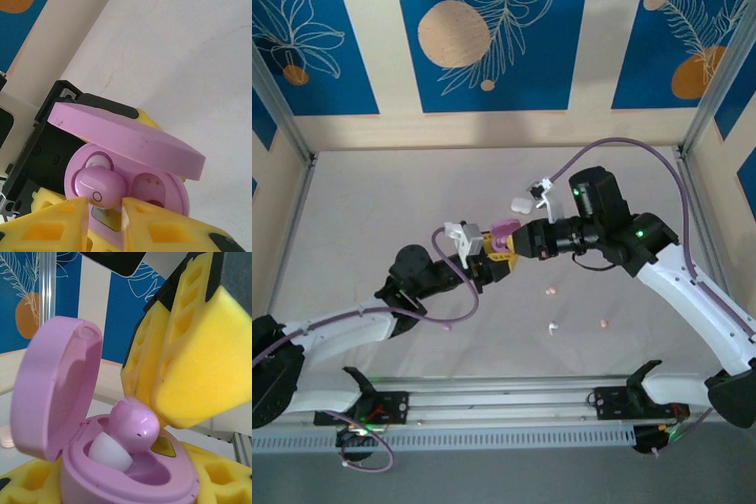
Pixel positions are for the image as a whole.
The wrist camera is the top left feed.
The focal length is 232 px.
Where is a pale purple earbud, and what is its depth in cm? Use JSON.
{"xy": [98, 186], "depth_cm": 9.2}
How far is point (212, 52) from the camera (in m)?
0.408
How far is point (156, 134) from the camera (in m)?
0.079
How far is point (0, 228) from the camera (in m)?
0.066
